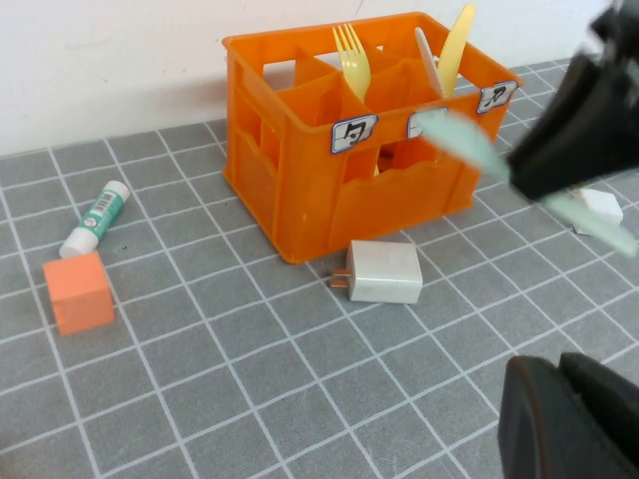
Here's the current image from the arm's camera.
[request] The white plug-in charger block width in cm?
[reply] 7.0 cm
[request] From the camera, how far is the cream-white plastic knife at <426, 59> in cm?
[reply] 48.6 cm
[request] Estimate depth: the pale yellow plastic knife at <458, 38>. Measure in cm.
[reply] 49.1 cm
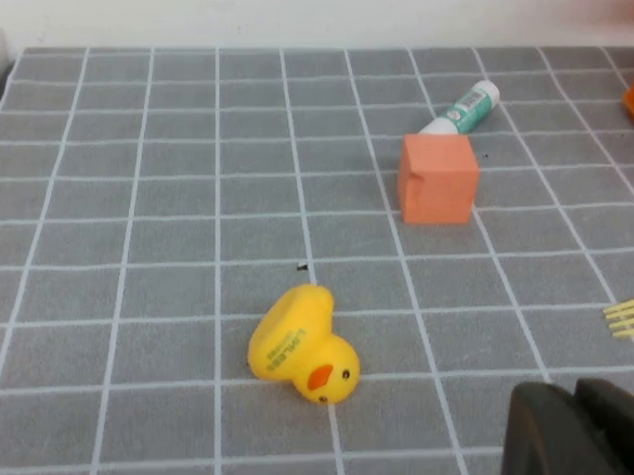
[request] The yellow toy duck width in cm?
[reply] 4.8 cm
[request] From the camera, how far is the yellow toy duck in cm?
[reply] 32.4 cm
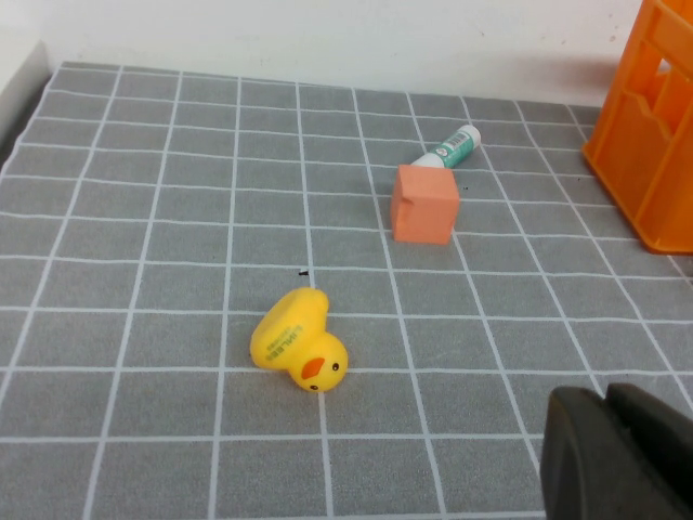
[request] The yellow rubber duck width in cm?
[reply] 4.7 cm
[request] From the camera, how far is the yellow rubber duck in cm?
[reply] 31.7 cm
